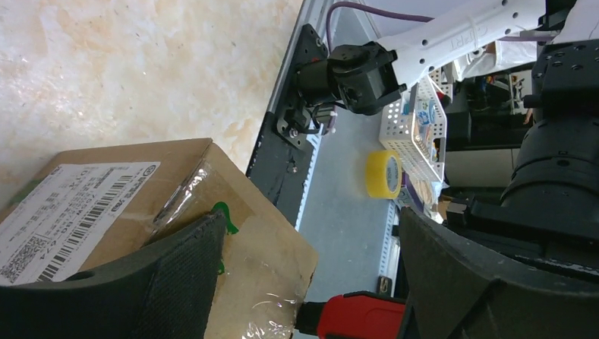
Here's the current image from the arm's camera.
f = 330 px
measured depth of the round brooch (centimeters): not in view
pixel of the white barcode label: [61, 218]
